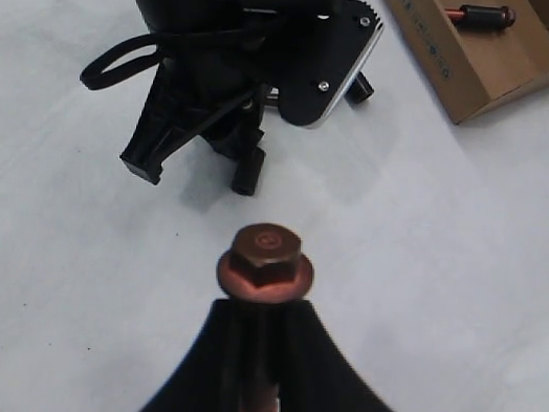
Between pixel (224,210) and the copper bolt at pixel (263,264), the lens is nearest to the copper bolt at pixel (263,264).
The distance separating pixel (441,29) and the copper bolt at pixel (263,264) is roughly 14 inches.
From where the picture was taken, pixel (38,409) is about 13 inches away.
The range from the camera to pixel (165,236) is 14 inches.
